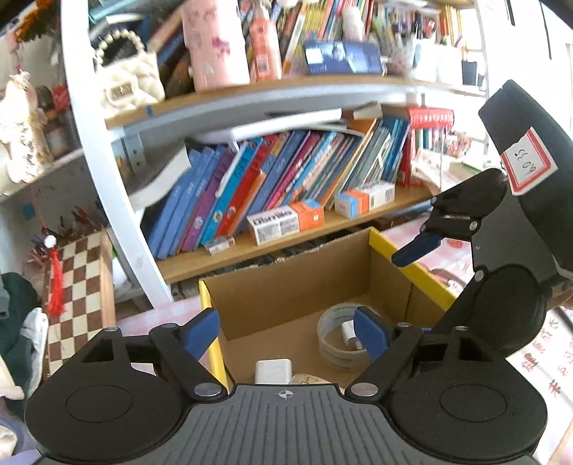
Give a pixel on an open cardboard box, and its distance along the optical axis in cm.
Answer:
(287,286), 34.5 cm

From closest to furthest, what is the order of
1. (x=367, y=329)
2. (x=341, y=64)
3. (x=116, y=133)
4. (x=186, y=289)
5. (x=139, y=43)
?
1. (x=367, y=329)
2. (x=139, y=43)
3. (x=116, y=133)
4. (x=341, y=64)
5. (x=186, y=289)

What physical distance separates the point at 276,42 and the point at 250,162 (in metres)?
0.23

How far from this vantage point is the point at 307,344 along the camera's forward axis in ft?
1.14

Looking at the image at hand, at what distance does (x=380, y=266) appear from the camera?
13.74 inches

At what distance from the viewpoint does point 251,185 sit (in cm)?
49.8

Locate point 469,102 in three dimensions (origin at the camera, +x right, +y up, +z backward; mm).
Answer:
(558, 443, -586)

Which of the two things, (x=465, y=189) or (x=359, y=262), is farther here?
(x=359, y=262)

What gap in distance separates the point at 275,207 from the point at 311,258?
22.7cm

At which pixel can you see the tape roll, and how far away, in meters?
[337,352], 0.286 meters

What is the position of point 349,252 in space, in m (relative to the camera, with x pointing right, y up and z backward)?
(0.084, -0.007, -0.352)

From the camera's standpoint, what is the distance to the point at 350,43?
1.235 feet

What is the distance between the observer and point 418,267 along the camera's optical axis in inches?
10.69

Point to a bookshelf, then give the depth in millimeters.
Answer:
[239, 252], 490 millimeters

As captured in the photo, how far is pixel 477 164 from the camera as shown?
19.26 inches

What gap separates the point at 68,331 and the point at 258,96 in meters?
0.53

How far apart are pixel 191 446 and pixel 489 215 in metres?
0.19

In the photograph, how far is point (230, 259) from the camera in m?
0.48

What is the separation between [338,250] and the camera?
345 millimetres

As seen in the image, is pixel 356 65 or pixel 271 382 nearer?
pixel 271 382
